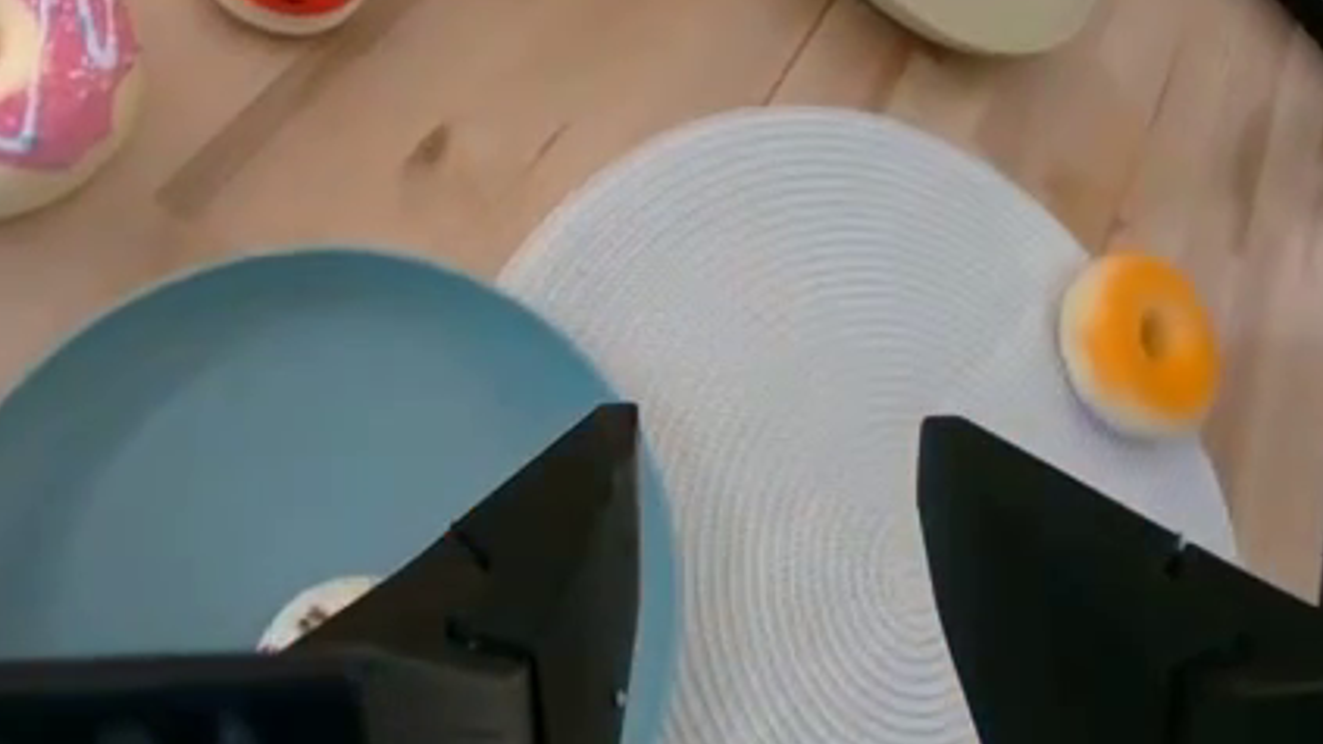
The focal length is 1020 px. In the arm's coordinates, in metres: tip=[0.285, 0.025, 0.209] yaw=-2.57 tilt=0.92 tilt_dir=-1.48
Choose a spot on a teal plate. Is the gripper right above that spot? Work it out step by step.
Teal plate: pixel (167, 473)
Going straight down, the gripper lands at: (341, 629)
Offset right in the picture ~ -0.051 m
Offset up in the picture ~ 0.036 m
Picture right, in the arm's axes = (cos(yaw), sin(yaw)) = (cos(-2.57), sin(-2.57)) = (-0.841, -0.541)
Picture up, in the arm's axes = (-sin(yaw), cos(yaw)) = (0.541, -0.841)
Move = offset right * picture right + offset up * picture up = -0.051 * (-0.841, -0.541) + 0.036 * (0.541, -0.841) = (0.062, -0.003) m
Goal = tip + move = (0.285, 0.025) + (0.062, -0.003) = (0.347, 0.022) m
Length of the move = sqrt(0.062**2 + (-0.003)**2) = 0.062 m
Lined up (within 0.02 m)? 0.062 >= 0.02, so no
